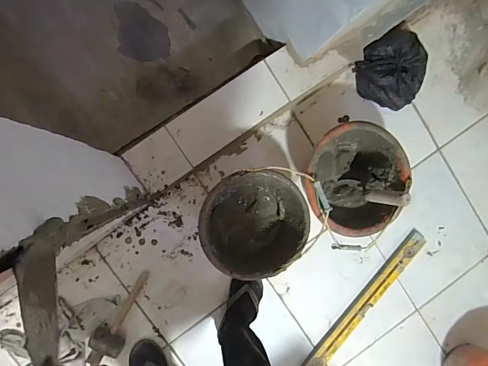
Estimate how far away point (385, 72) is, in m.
0.976
